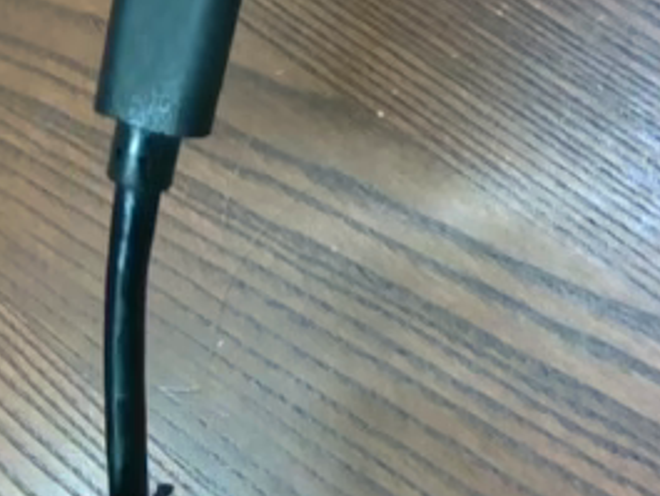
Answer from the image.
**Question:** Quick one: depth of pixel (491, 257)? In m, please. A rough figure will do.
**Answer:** Roughly 0.24 m from the viewpoint.

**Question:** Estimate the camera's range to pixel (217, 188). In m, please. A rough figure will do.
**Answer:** That's 0.25 m.

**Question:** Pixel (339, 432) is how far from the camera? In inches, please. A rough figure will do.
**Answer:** Its depth is about 10 in.

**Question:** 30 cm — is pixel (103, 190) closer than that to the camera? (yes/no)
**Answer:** Yes

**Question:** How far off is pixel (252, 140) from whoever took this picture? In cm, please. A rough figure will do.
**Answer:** 25 cm or so.

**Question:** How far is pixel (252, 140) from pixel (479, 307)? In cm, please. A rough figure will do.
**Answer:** Close to 8 cm.

